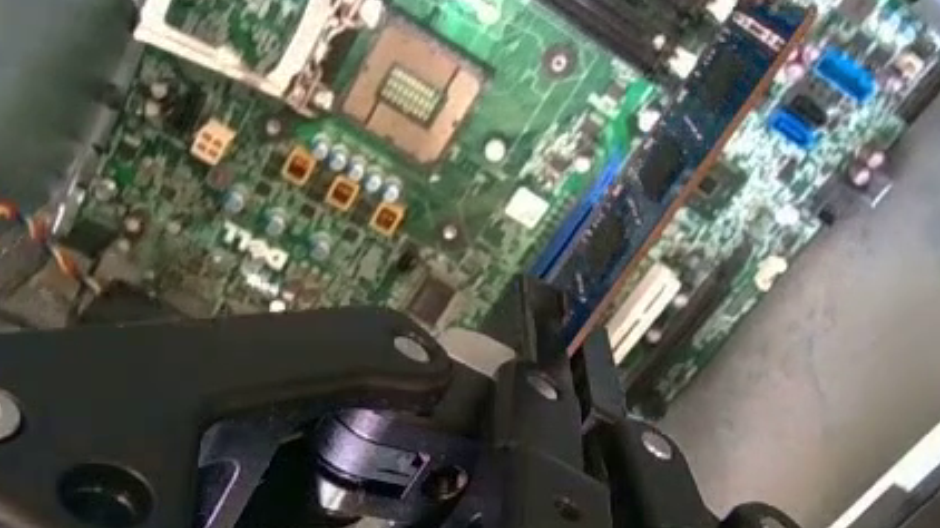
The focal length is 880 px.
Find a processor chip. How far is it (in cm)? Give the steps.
Position in the image: (413, 94)
Endpoints: (365, 62), (462, 122)
Span in pixels = sqrt((462 - 365)^2 + (122 - 62)^2) = 114 px
Physical span ≈ 3.9 cm
Distance from the camera = focal length * physical span / span in pixels = 880 * 3.9 / 114 = 30.1 cm
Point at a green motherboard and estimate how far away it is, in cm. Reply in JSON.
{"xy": [413, 161], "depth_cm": 32.6}
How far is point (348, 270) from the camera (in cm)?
35.0
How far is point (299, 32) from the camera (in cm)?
29.8
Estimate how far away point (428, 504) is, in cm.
11.2
